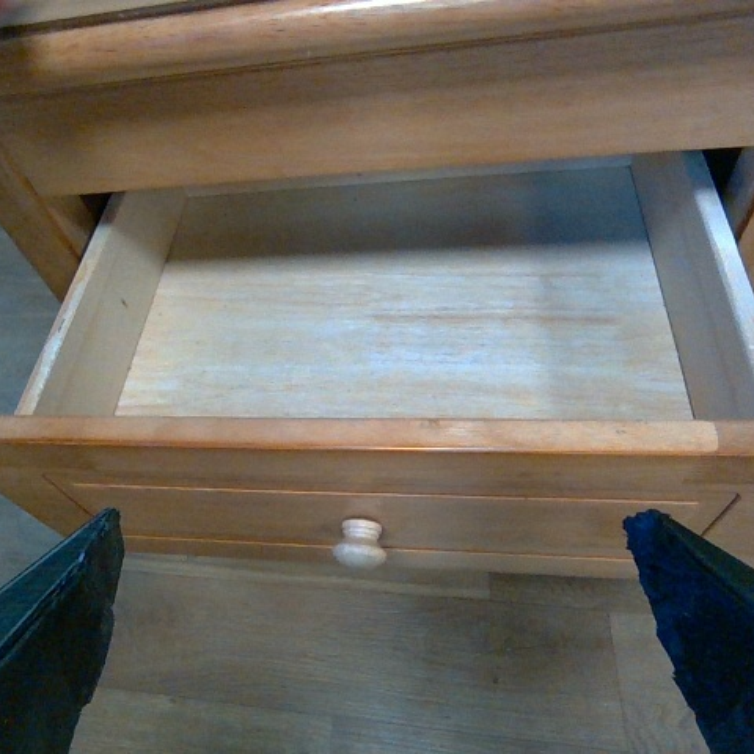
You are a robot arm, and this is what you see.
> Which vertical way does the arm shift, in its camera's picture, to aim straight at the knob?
Down
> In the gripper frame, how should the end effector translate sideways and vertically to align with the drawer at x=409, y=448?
26mm to the right / 66mm down
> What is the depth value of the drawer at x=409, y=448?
230mm
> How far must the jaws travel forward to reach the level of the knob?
133mm
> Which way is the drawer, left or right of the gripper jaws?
Right
